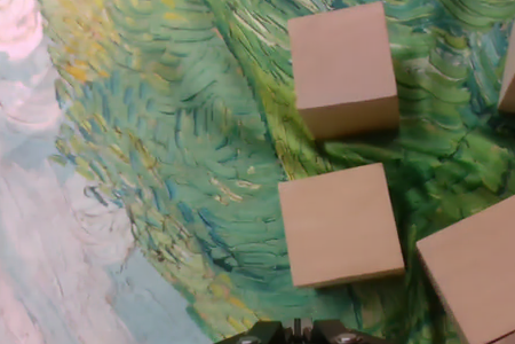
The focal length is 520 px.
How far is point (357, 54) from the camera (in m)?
0.299
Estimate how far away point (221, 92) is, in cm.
37.3
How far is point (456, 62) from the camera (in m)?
0.347
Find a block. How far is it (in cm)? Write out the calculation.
Location: (342, 241)
Opposite edges: (331, 173), (349, 281)
Size in pixels = √((349 - 331)² + (281 - 173)²) = 109 px
Real size ≈ 6.0 cm
Distance = focal length · real size / size in pixels = 520 · 6.0 / 109 = 28.6 cm
